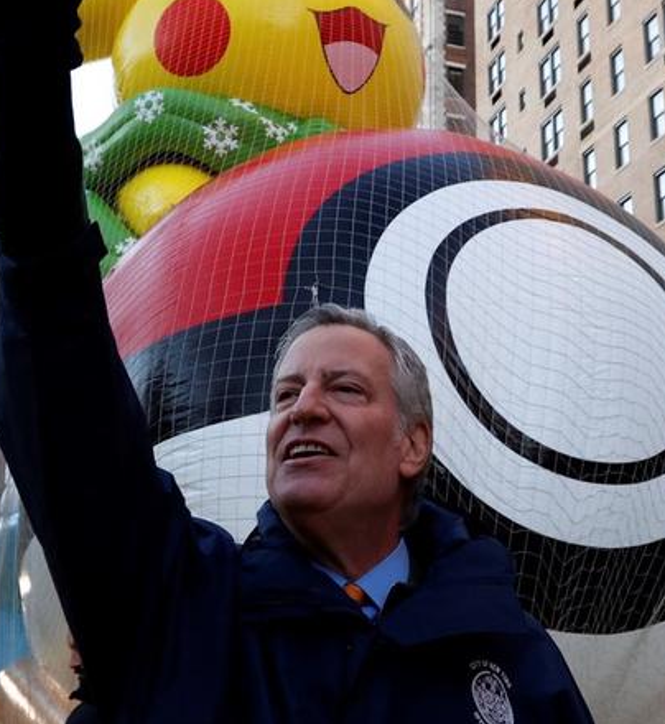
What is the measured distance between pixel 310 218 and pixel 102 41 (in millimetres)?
4323

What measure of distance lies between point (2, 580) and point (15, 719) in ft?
2.90

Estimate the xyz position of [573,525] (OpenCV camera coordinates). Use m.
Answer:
(0.82, 0.55, 3.47)

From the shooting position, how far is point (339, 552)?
1779 millimetres

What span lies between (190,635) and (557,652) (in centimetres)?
64

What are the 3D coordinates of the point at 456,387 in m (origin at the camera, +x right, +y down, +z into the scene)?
(0.43, 0.09, 3.53)

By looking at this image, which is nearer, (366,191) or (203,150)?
(366,191)

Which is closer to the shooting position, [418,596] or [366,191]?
[418,596]

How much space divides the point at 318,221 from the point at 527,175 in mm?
1149

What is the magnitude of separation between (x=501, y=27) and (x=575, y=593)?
138 ft

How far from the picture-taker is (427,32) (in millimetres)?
14592

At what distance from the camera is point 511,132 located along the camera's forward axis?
40.3 meters

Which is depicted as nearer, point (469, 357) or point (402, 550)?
point (402, 550)

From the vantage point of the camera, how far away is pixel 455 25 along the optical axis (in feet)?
168

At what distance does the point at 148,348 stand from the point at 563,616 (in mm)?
1790

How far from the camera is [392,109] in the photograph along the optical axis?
6909 millimetres

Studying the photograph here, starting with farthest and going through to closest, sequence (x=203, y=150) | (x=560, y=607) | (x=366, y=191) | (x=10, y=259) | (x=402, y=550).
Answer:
1. (x=203, y=150)
2. (x=366, y=191)
3. (x=560, y=607)
4. (x=402, y=550)
5. (x=10, y=259)

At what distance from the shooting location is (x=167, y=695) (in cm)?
144

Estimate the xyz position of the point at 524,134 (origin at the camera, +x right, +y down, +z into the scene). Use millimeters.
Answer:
(7422, -8819, 39582)

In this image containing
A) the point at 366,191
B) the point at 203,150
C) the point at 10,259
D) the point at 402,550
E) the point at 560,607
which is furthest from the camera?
the point at 203,150

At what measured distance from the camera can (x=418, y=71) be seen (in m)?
7.18

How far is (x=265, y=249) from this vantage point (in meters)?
3.96

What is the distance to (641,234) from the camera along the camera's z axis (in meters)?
4.74
